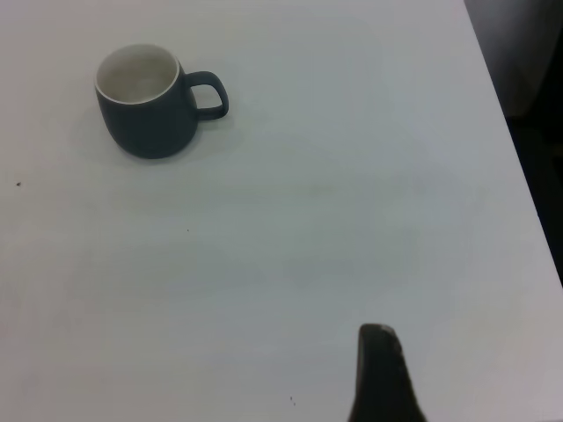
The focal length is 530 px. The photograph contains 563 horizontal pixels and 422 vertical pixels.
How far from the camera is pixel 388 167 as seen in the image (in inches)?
22.00

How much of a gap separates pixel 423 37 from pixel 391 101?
11.0cm

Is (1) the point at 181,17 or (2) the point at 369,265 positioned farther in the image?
(1) the point at 181,17

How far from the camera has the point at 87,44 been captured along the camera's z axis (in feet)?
2.170

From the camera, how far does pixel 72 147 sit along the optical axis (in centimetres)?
58.4

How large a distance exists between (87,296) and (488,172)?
0.413 metres

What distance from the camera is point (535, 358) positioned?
1.503 ft

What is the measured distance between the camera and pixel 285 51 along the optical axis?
646mm

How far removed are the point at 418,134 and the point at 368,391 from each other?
0.516 m

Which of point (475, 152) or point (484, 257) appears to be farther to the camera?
point (475, 152)

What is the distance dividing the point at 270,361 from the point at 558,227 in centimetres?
45.9

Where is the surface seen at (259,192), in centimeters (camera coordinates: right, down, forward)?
(-1.8, -2.3, 54.9)

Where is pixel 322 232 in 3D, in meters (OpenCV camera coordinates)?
(0.045, 0.017, 0.524)

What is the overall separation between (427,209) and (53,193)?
1.248ft

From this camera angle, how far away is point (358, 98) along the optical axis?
606mm

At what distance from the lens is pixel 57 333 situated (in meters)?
0.482

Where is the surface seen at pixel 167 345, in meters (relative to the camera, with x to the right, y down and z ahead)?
(-0.096, 0.115, 0.473)

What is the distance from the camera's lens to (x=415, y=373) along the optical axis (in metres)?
0.455

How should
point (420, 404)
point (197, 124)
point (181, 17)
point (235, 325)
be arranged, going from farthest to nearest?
1. point (181, 17)
2. point (197, 124)
3. point (235, 325)
4. point (420, 404)

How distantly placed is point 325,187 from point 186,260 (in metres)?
0.159

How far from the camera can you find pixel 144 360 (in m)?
0.468

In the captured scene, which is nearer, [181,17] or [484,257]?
[484,257]

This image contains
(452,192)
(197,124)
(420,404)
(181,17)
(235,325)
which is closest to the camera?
(420,404)
